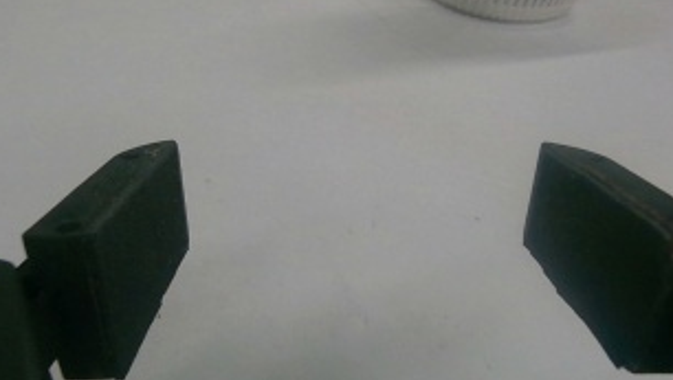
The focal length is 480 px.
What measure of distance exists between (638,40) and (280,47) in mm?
270

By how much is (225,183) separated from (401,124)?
0.091 meters

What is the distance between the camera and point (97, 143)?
0.615 ft

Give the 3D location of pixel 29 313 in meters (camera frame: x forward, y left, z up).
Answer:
(0.064, 0.042, -0.017)

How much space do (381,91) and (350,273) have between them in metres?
0.121

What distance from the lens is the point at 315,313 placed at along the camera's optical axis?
14.5 cm

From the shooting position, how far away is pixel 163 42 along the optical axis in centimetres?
25.5

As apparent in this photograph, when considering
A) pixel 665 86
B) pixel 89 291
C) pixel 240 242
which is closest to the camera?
pixel 89 291

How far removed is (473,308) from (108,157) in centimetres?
14.5

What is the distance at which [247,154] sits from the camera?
7.68 inches

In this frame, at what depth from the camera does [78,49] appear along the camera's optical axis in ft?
0.780

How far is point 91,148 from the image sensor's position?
0.185 m

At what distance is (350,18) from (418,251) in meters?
0.195

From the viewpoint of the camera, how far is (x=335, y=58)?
268 mm

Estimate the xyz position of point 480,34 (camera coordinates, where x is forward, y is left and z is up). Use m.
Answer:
(0.322, -0.096, 0.104)

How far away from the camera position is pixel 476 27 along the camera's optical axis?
329mm

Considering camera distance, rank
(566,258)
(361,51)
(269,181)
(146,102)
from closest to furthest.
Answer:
(566,258), (269,181), (146,102), (361,51)

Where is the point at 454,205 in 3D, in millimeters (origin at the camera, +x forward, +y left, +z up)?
(191, -47, -6)

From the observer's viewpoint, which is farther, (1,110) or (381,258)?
(1,110)

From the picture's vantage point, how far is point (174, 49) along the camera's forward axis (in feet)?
0.824

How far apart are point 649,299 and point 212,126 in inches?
6.80

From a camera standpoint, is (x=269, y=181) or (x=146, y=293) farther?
(x=269, y=181)

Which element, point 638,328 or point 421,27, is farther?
point 421,27
